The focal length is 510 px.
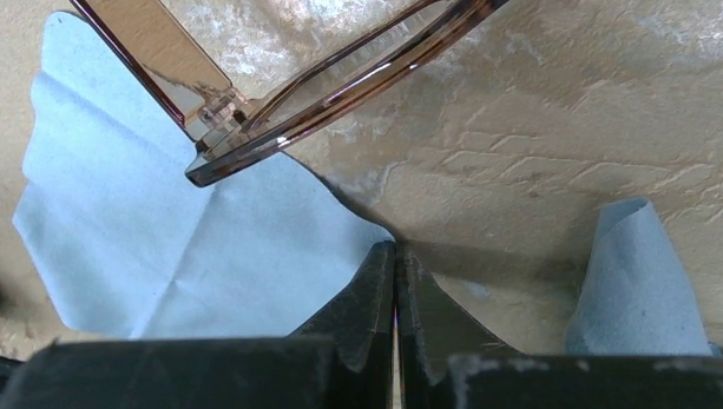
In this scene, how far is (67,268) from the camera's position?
0.693 ft

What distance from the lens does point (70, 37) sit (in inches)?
5.80

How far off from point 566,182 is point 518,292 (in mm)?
40

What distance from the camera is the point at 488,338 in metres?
0.079

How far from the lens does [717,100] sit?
0.320 ft

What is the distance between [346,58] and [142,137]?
2.99 inches

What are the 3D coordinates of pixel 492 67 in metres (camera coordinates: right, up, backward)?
(0.029, 0.030, -0.110)

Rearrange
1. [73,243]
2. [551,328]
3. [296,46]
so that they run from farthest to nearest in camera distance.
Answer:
[73,243] → [551,328] → [296,46]

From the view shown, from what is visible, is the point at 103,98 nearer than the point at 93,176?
Yes

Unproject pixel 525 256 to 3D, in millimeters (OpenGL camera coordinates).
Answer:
(45, -14, -137)

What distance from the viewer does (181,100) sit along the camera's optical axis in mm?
104

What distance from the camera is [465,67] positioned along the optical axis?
11.2 cm

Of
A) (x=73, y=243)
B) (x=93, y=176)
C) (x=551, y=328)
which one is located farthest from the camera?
(x=73, y=243)

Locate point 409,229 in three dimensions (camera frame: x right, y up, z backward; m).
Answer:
(0.014, -0.007, -0.145)

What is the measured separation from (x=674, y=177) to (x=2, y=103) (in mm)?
200

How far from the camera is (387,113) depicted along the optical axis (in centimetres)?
12.6

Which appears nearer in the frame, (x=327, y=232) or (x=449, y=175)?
(x=449, y=175)

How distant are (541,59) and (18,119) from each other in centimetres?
16.8

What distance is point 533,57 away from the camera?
0.106 meters

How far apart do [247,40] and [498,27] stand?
0.202ft

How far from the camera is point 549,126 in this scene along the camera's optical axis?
0.113m

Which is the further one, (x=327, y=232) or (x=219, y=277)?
(x=219, y=277)
